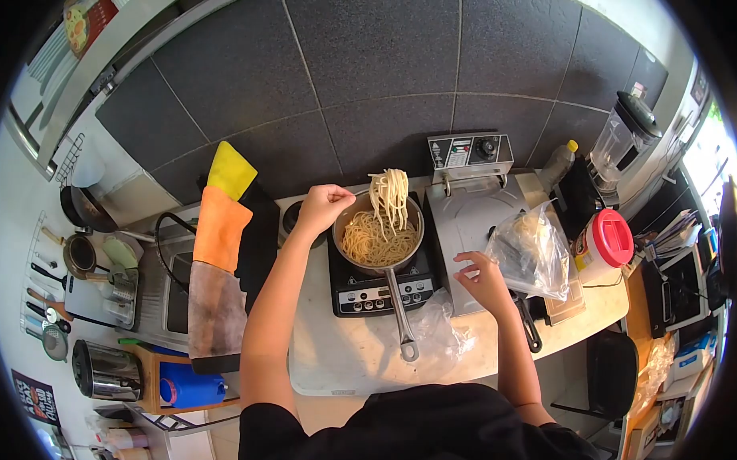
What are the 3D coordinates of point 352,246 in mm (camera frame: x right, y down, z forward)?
(-40, 42, 635)

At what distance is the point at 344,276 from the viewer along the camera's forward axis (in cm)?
62.8

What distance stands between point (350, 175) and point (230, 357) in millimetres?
568

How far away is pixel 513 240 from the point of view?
0.457 metres

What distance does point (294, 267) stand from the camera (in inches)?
13.58

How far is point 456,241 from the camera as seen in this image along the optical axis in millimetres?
538

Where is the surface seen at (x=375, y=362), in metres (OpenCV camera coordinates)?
(0.020, 0.343, 0.572)

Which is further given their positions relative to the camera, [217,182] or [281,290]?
[217,182]

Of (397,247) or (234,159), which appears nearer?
(234,159)

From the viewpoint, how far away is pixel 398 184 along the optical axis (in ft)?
1.331

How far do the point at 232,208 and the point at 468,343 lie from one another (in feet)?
2.017

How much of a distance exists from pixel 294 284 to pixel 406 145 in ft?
1.480

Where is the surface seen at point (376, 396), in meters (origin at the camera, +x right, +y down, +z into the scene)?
(0.021, 0.389, 0.478)

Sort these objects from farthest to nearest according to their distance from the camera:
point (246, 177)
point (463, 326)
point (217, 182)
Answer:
point (463, 326)
point (246, 177)
point (217, 182)

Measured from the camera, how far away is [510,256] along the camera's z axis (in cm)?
46.1

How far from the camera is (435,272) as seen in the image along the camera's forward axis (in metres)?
0.604

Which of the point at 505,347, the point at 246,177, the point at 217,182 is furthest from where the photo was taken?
the point at 246,177

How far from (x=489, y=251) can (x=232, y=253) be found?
54.3 cm

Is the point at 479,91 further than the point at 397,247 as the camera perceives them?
No

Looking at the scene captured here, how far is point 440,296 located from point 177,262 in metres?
0.945

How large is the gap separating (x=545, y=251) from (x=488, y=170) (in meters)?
0.249

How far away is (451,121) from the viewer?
53.8cm

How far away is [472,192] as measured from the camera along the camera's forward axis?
58.6 centimetres
